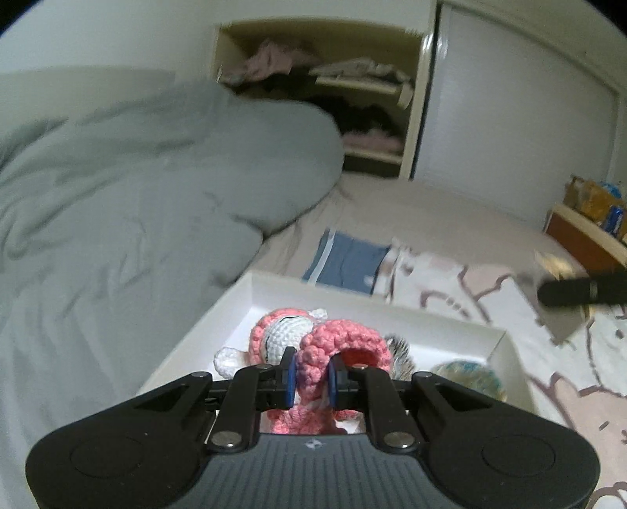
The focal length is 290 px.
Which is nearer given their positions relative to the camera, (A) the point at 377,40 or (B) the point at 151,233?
(B) the point at 151,233

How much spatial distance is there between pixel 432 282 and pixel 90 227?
0.464 meters

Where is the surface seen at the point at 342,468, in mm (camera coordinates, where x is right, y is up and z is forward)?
(5, -37, 51)

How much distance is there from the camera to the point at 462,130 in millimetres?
862

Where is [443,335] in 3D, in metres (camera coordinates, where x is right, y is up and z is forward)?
(0.140, -0.054, 0.298)

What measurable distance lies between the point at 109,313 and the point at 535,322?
1.788 ft

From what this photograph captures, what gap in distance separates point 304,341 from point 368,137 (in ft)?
3.543

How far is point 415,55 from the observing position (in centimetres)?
81.5

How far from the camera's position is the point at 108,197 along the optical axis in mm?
269

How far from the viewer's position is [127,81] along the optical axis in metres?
0.539

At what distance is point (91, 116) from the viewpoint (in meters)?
0.353

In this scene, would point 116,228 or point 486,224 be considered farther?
point 486,224

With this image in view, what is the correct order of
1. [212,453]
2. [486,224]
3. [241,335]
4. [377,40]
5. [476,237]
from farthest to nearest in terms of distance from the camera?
[377,40] → [486,224] → [476,237] → [241,335] → [212,453]

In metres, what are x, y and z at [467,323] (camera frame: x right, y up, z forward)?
(0.164, -0.041, 0.287)

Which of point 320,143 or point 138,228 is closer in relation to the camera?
point 138,228

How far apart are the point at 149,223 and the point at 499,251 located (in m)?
0.697

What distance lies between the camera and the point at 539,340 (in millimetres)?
332

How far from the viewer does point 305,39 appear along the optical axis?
94.5 centimetres

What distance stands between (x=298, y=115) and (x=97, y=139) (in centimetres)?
59.6

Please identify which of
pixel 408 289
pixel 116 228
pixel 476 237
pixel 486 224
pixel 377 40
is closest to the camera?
pixel 116 228

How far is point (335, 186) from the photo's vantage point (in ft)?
2.745

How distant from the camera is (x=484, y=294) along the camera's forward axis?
42.1 centimetres

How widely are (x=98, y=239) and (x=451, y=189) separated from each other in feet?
3.592
